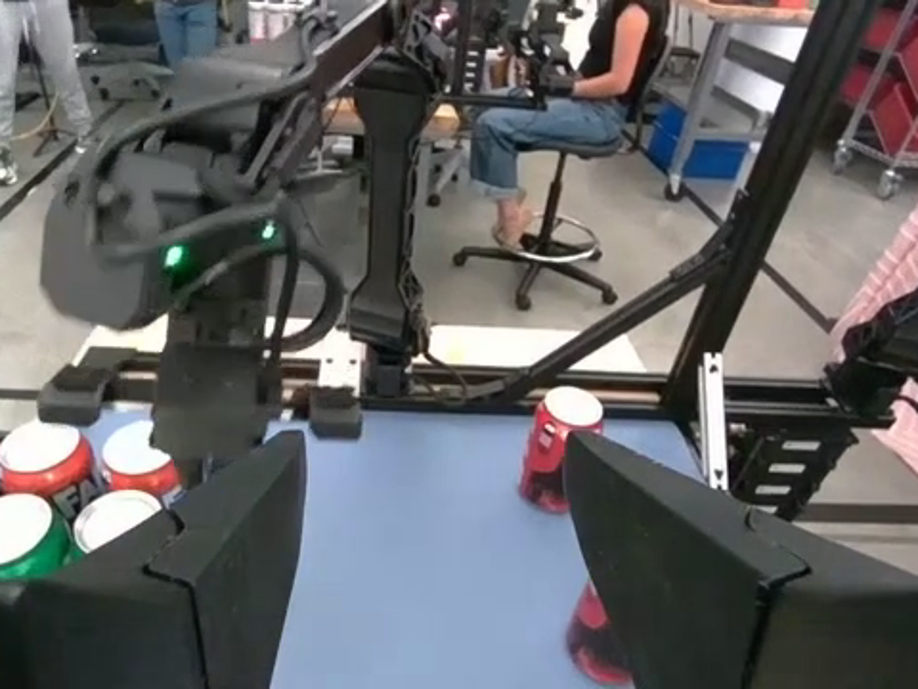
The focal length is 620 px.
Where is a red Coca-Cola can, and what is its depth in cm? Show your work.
Location: (43, 448)
Opposite edges: (3, 442), (100, 488)
Span in the image = √((100 − 3)² + (488 − 442)²) = 107 px
Actual span ≈ 7.7 cm
Depth = focal length × actual span ÷ span in the image = 620 × 7.7 ÷ 107 = 44.6 cm
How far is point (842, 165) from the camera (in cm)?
440.7
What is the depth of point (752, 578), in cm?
6.1
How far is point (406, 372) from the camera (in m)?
0.761
